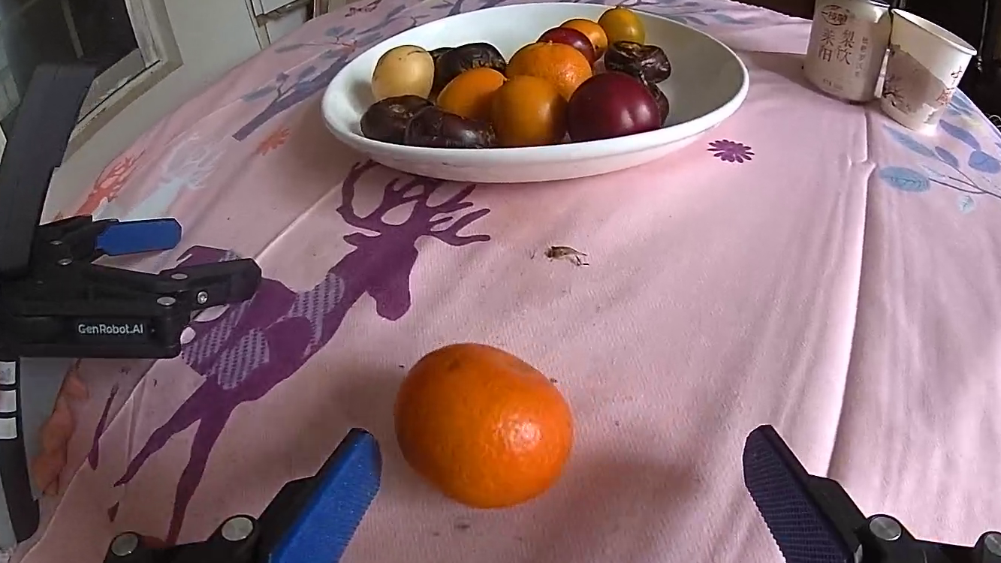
Prompt: To drag the paper cup away from the orange located at (483,424), should I pull it rightward in the picture?
[a] yes
[b] no
Response: [a]

Prompt: After turning this image a quarter turn counterclockwise, is the paper cup above or below the orange located at (483,424)?
[a] above
[b] below
Response: [a]

Prompt: Once the picture is rotated 180 degrees, which would have the smaller top-origin y pixel value, the paper cup or the orange located at (483,424)?
[a] the paper cup
[b] the orange
Response: [b]

